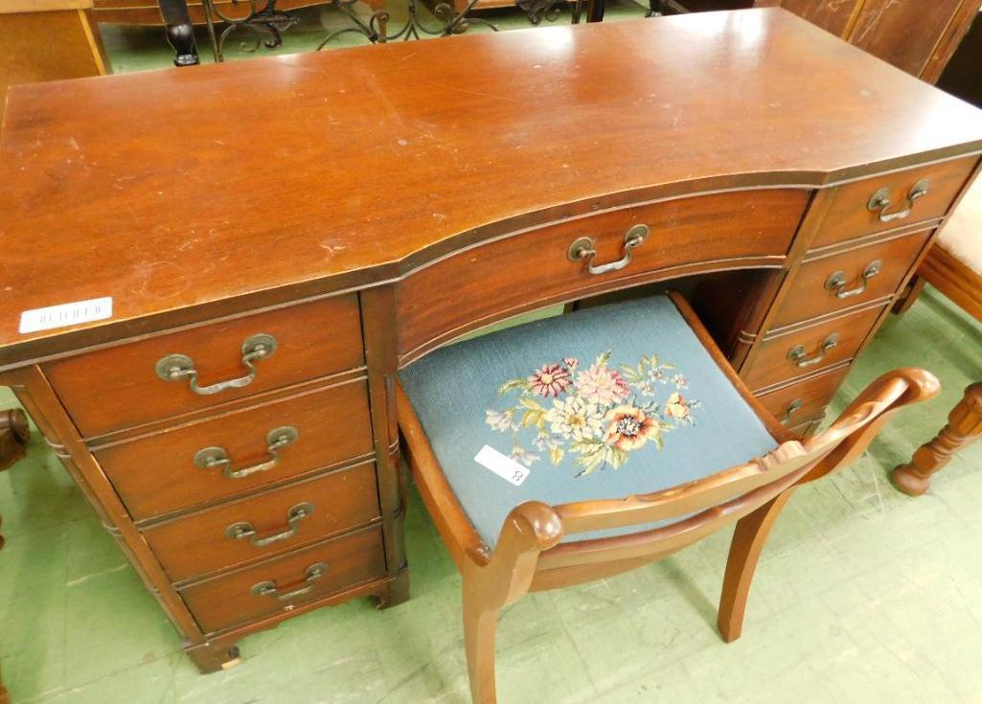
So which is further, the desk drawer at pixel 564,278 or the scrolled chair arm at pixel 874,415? desk drawer
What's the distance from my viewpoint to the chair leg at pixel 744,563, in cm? 124.7
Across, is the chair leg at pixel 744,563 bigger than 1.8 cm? yes
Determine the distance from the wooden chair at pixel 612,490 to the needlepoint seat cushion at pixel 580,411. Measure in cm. 12.8
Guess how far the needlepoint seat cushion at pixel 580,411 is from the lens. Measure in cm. 115.3
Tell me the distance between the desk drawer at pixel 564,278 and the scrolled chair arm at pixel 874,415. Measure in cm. 37.7
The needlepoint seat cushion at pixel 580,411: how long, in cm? 42.2
